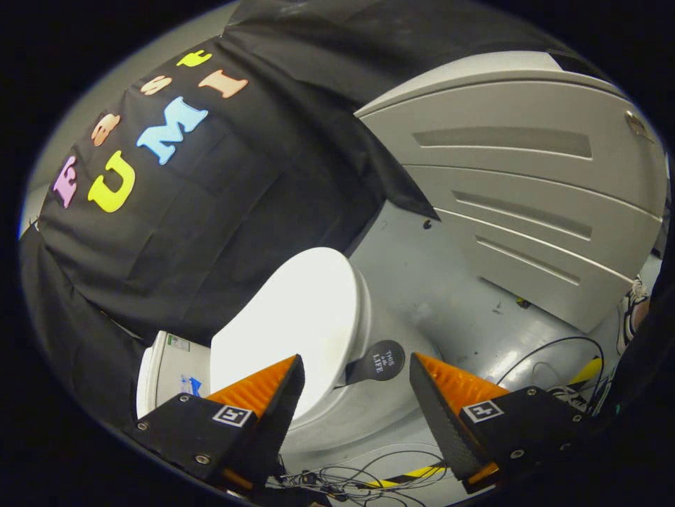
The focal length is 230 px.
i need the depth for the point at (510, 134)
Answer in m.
0.130 meters from the camera.
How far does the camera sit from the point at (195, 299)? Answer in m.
About 0.957 meters from the camera.
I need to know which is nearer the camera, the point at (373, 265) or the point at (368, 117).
Closer: the point at (368, 117)
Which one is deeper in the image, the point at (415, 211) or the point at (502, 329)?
The point at (415, 211) lies farther out.
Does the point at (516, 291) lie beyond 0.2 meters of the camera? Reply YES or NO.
YES
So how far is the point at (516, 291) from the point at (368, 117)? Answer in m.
I get 0.471 meters.
